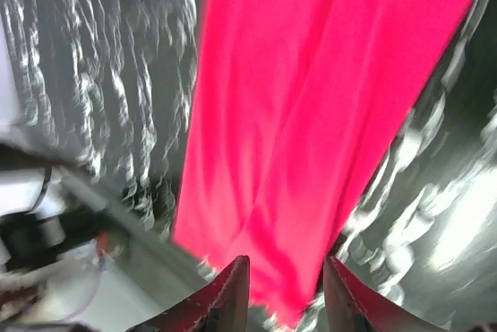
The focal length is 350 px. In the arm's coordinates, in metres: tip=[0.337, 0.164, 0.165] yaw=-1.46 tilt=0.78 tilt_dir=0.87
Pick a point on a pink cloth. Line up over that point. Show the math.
Pink cloth: at (311, 83)
Going straight down, the gripper lands at: (401, 186)
Error right in the picture ≈ -0.079 m
Error up in the picture ≈ 0.076 m
Picture right, in the arm's axes = (cos(yaw), sin(yaw)) = (cos(-1.46), sin(-1.46)) = (0.111, -0.994)
Picture up, in the arm's axes = (-sin(yaw), cos(yaw)) = (0.994, 0.111)
Move = error right × picture right + error up × picture up = -0.079 × (0.111, -0.994) + 0.076 × (0.994, 0.111) = (0.067, 0.087) m
New position = tip + move = (0.337, 0.164) + (0.067, 0.087) = (0.404, 0.251) m
Distance to move = √(0.067² + 0.087²) = 0.110 m
Lined up before moving (within 0.02 m)? 0.110 ≥ 0.02, so no
